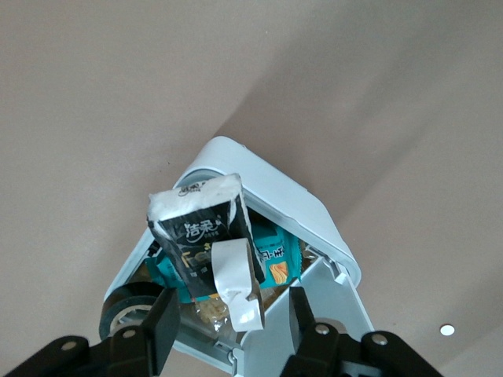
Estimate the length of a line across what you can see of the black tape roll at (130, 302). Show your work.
Physical span ~ 2.7 cm
Edges: (119, 287), (135, 320)
Apparent span = sqrt((135 - 119)**2 + (320 - 287)**2) = 37 px
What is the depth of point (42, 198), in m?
0.322
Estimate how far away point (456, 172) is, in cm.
31.1
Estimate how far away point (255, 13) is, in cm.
25.5
